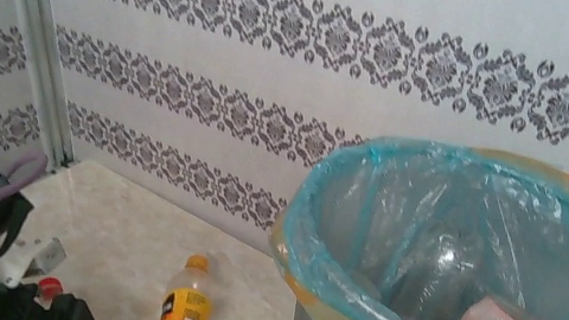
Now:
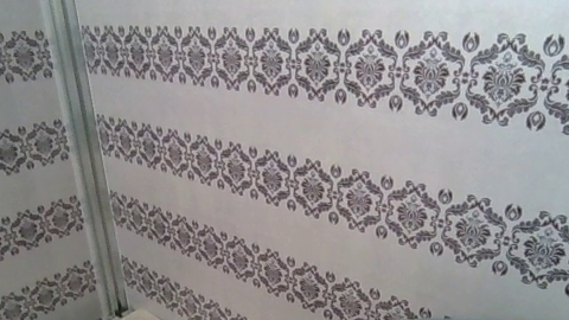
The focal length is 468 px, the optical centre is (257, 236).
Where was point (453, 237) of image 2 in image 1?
[422, 76]
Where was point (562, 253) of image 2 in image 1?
[515, 90]
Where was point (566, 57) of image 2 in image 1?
out of view
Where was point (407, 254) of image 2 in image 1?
[376, 93]
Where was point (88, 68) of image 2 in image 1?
out of view
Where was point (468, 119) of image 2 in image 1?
out of view
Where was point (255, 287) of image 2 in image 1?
[219, 131]
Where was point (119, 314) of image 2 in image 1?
[65, 165]
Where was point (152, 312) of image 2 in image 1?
[102, 162]
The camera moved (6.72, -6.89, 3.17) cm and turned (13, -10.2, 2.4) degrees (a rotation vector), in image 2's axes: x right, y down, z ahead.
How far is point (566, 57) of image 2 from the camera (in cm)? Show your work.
Same point in image 1: out of view, so can't triangulate
Depth ≈ 33.9 cm
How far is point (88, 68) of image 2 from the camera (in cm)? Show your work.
Same point in image 1: out of view, so can't triangulate
Depth ≈ 74.1 cm
